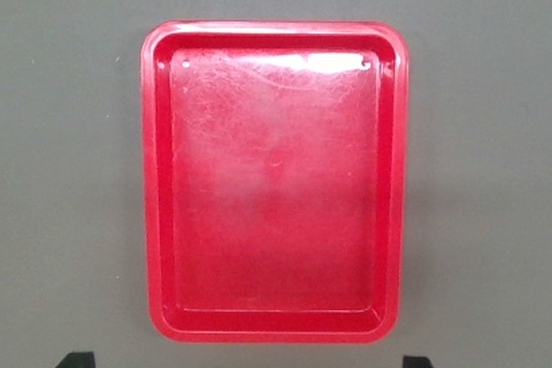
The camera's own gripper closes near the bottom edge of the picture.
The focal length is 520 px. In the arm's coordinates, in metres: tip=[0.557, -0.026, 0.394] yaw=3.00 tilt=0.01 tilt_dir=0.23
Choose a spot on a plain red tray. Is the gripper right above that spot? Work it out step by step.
Plain red tray: at (274, 188)
Spot straight below the gripper: (277, 189)
Gap right in the image ≈ -0.003 m
Gap up in the image ≈ 0.002 m
Image right, in the arm's axes = (cos(yaw), sin(yaw)) = (cos(3.00), sin(3.00)) = (-0.990, 0.141)
Image up, in the arm's axes = (-sin(yaw), cos(yaw)) = (-0.141, -0.990)
Move = gap right * image right + gap up * image up = -0.003 * (-0.990, 0.141) + 0.002 * (-0.141, -0.990) = (0.003, -0.002) m
New position = tip + move = (0.557, -0.026) + (0.003, -0.002) = (0.560, -0.028) m
Distance to move = sqrt(0.003^2 + (-0.002)^2) = 0.004 m
Lined up (within 0.02 m)? 0.004 < 0.02, so yes
